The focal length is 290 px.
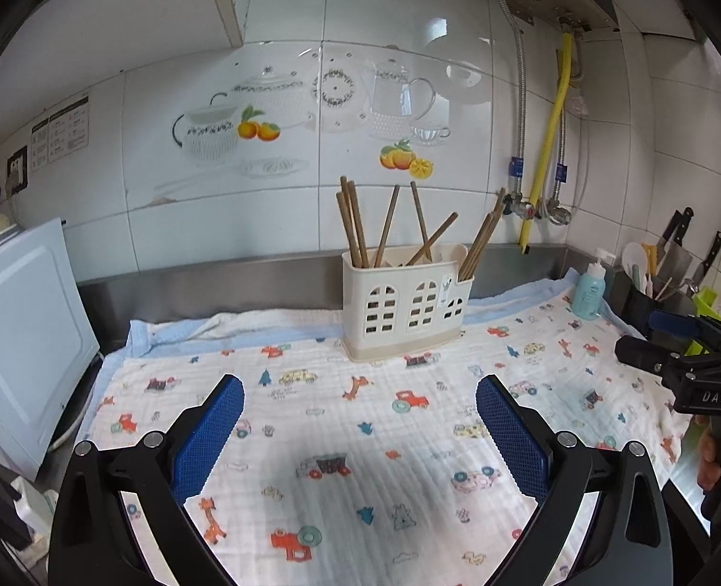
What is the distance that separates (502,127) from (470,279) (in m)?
0.339

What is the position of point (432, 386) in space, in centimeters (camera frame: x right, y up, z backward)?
(9.4, -12.2, -36.0)

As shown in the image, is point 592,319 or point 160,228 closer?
point 160,228

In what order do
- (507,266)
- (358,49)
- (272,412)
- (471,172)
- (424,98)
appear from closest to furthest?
(272,412) → (358,49) → (424,98) → (471,172) → (507,266)

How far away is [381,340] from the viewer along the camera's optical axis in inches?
15.65

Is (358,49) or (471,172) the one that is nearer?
(358,49)

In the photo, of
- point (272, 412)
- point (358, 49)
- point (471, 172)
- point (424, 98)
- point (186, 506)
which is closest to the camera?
point (186, 506)

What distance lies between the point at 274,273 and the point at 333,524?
0.364 m

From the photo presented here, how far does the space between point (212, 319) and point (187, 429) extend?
1.318ft

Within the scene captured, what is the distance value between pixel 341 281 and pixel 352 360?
0.143 m

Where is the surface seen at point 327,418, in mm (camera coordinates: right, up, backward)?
(-37, -143, -309)

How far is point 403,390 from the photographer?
0.354 metres

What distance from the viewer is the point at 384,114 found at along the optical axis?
1.335 feet

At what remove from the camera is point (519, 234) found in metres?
0.585

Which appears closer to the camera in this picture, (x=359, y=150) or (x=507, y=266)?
(x=359, y=150)

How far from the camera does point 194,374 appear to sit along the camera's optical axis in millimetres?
351

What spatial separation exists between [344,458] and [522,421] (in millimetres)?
238

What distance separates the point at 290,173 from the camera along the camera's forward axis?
0.413m

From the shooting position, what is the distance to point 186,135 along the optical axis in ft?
1.097

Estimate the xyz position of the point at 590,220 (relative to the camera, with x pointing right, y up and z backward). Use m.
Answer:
(0.588, 0.186, -0.555)

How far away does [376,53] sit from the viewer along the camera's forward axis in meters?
0.353

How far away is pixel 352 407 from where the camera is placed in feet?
1.070

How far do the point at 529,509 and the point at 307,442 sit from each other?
24.5cm
